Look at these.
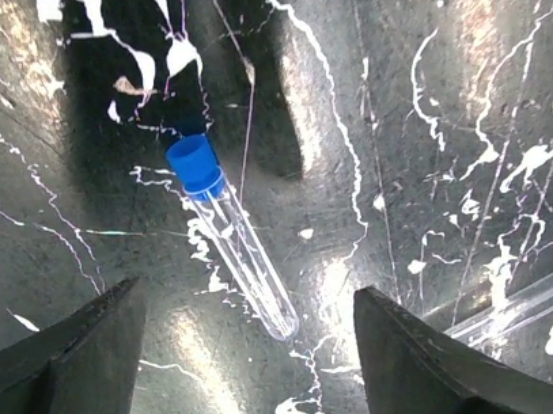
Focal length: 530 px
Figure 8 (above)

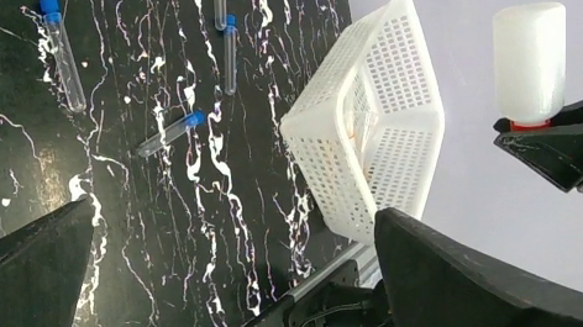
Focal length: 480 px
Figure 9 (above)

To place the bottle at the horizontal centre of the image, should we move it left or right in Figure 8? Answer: right
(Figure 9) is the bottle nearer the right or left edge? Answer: right
